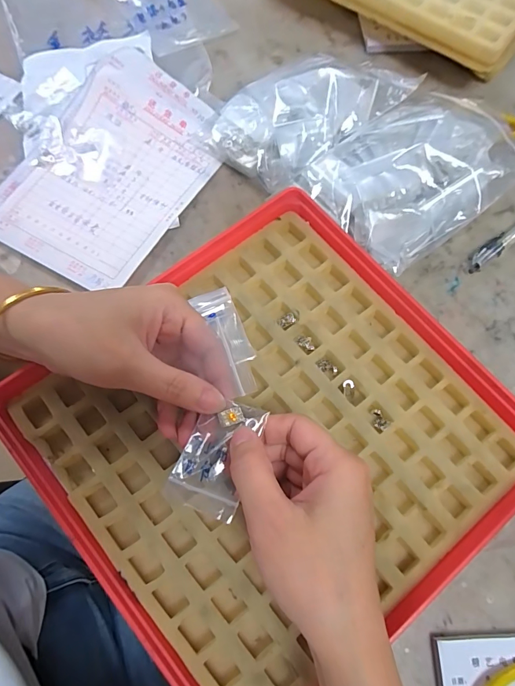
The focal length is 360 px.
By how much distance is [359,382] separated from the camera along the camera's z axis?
26.1cm

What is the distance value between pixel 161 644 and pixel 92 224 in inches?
12.20

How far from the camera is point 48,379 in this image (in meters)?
0.251

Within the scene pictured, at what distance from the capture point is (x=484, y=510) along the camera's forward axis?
0.214 meters

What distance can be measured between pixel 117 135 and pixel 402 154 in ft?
0.787

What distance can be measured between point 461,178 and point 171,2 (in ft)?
1.127

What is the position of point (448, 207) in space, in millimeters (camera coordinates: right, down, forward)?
(154, -98, 317)

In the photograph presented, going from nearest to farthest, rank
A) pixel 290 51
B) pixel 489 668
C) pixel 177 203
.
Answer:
pixel 489 668 → pixel 177 203 → pixel 290 51

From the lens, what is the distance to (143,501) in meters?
0.225

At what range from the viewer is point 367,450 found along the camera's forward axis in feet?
0.768

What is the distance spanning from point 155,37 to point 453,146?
1.002 ft

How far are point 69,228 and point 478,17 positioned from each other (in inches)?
15.50

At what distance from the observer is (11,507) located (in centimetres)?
42.9

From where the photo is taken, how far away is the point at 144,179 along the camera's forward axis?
0.350 metres

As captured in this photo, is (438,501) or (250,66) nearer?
(438,501)

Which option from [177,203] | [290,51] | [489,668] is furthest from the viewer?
[290,51]

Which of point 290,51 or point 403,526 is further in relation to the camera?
point 290,51

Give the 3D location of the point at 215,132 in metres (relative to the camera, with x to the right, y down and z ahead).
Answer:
(-0.034, -0.164, 0.351)

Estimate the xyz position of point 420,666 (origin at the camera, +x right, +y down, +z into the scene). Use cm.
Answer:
(10.5, 20.8, 19.0)

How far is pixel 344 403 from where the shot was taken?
247 millimetres

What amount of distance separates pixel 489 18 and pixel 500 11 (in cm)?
1.3

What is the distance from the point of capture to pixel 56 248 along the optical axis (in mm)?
315

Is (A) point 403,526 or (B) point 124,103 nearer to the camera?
(A) point 403,526
